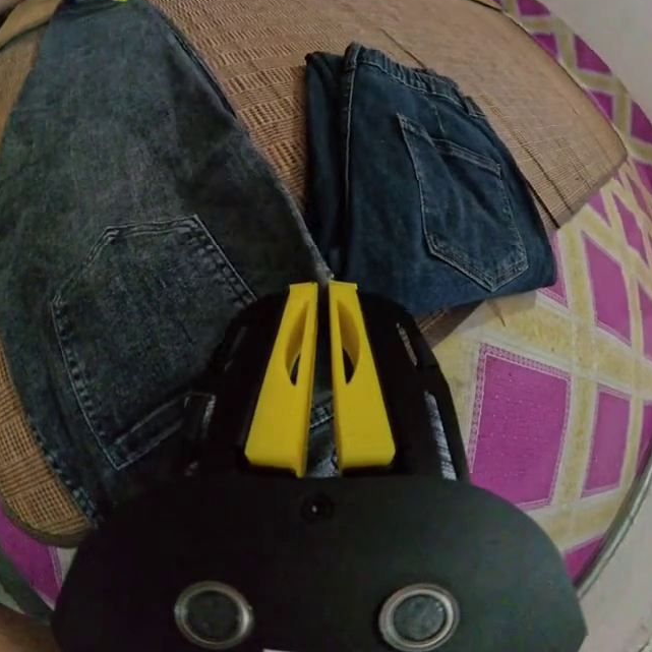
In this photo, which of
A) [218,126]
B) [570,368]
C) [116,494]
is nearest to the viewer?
[116,494]

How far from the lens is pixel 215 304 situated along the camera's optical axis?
0.22 m

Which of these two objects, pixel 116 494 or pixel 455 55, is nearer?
pixel 116 494

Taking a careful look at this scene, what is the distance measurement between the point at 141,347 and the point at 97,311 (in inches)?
2.24

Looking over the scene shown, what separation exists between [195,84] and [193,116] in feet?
0.18

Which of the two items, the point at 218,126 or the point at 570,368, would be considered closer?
the point at 218,126

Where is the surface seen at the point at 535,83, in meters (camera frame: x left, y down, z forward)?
(-0.682, -0.736, 0.546)

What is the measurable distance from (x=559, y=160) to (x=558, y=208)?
195mm

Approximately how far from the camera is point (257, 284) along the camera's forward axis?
0.753 ft

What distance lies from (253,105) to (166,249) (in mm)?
220

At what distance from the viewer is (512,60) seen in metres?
0.54

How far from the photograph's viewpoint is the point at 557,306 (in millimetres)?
357

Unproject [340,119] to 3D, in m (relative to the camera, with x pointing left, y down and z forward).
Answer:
(-0.017, -0.231, 0.271)

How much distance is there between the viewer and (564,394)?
334mm

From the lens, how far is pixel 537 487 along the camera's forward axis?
0.983 ft

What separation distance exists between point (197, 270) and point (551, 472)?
0.51 meters

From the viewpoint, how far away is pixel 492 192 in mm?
297

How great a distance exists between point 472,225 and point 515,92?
62.2 centimetres

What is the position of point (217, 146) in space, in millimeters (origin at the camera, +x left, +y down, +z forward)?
(112, -178, 242)

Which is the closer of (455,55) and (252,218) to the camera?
(252,218)

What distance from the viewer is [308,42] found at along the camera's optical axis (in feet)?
1.09

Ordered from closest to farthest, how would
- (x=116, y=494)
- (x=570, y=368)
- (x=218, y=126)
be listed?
1. (x=116, y=494)
2. (x=218, y=126)
3. (x=570, y=368)

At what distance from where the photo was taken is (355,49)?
10.66 inches
